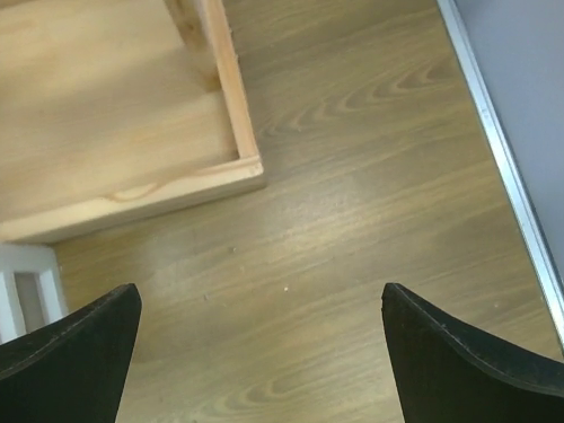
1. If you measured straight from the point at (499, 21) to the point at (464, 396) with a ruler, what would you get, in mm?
411 millimetres
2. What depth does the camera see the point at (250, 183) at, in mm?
367 millimetres
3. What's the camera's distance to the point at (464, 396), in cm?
8.3 centimetres
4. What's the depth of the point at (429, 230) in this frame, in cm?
39.1 centimetres
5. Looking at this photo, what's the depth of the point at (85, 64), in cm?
41.1 centimetres
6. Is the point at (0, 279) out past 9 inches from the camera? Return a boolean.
True
